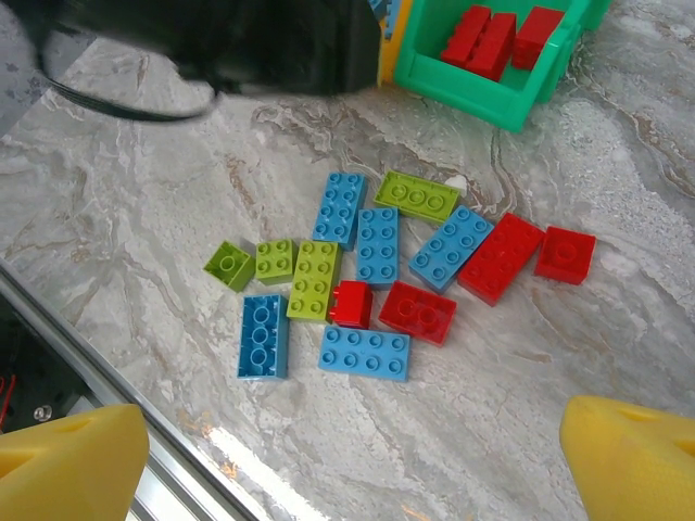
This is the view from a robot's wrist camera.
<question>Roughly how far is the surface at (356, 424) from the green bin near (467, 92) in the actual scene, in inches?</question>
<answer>10.7 inches</answer>
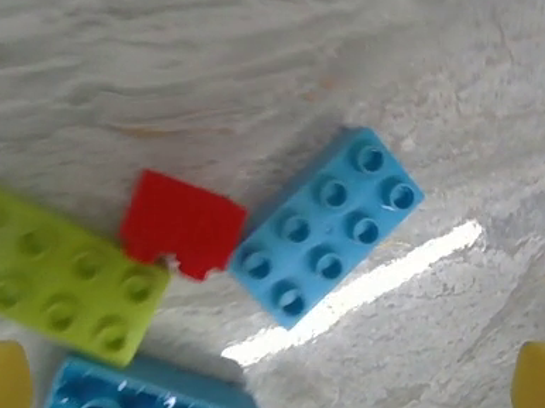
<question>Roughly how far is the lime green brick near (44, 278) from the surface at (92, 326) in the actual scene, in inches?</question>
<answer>0.8 inches</answer>
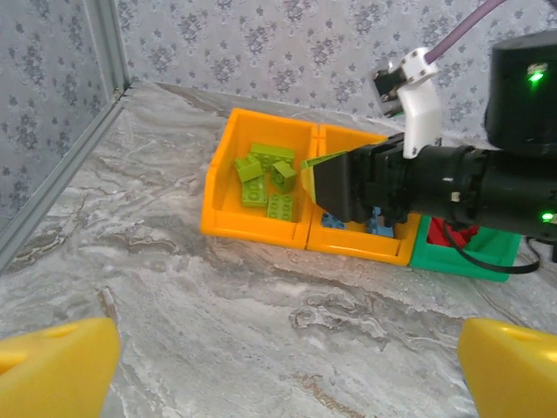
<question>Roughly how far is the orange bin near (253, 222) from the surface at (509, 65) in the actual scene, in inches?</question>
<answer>10.6 inches</answer>
